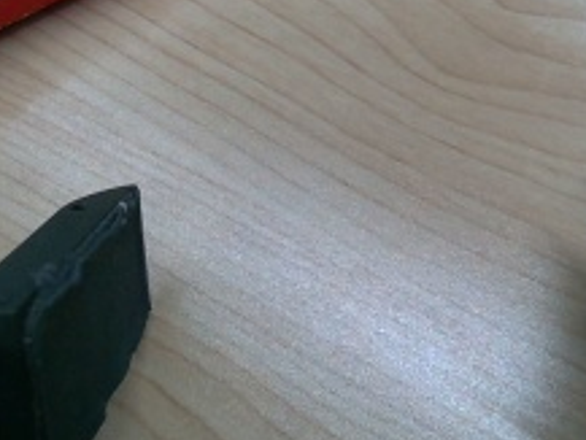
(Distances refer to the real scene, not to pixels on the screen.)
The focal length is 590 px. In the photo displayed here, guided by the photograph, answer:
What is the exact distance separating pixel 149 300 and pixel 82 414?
0.110 ft

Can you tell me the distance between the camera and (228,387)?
0.329 ft

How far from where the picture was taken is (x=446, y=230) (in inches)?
4.31

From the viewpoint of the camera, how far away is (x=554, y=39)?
0.419ft

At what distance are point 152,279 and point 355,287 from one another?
37 mm

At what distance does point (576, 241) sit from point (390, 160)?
38 mm

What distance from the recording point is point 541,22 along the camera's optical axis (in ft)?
0.426

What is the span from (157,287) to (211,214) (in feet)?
0.055

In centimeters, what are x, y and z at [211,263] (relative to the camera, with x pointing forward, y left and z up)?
(11.0, 1.5, -0.8)

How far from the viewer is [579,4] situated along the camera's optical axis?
5.18 inches

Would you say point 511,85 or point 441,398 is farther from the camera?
point 511,85

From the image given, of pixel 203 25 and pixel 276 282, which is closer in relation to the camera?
pixel 276 282

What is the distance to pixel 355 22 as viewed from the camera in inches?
5.22

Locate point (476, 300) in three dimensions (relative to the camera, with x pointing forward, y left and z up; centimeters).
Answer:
(10.4, -3.3, -1.4)

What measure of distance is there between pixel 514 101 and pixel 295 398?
0.075 m

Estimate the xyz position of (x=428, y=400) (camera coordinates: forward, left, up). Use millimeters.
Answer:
(97, -22, -30)

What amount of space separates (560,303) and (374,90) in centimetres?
5.7

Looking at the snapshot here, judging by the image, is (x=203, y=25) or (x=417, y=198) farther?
(x=203, y=25)

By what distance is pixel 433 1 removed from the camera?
134 millimetres

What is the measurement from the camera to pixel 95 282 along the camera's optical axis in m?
0.075

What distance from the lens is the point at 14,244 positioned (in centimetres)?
11.2
